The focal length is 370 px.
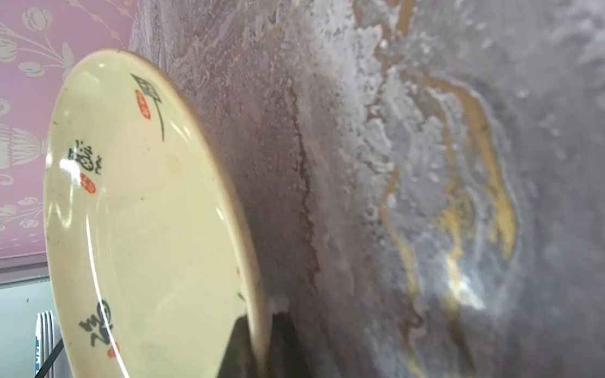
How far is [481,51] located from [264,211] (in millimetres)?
80

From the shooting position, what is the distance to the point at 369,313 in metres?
0.093

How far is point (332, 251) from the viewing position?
10.1cm

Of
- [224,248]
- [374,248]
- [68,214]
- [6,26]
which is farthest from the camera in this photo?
[6,26]

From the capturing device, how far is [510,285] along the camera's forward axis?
0.069 meters

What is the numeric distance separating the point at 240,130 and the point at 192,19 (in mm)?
70

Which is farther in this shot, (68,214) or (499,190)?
(68,214)

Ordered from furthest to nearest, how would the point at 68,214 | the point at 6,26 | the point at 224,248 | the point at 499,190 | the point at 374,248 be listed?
the point at 6,26 → the point at 68,214 → the point at 224,248 → the point at 374,248 → the point at 499,190

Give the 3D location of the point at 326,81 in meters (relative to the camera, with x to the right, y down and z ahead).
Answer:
(0.006, -0.027, 0.097)

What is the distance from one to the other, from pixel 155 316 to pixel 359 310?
0.312 feet

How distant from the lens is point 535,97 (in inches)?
2.43

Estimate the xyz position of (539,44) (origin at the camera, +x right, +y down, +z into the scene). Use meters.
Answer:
(0.037, -0.022, 0.060)

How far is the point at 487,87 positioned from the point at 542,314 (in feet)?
0.114

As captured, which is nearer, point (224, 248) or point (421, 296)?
point (421, 296)

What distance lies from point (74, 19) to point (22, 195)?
26.5 centimetres

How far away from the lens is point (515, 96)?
6.4 cm

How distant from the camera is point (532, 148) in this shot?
0.207 feet

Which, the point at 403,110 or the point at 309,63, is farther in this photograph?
the point at 309,63

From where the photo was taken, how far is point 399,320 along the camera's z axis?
0.087 meters

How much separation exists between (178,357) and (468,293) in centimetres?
11.1

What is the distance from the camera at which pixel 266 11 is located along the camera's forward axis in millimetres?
116

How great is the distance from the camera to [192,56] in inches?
6.51

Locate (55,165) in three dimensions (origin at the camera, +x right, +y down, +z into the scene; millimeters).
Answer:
(-118, -10, 164)
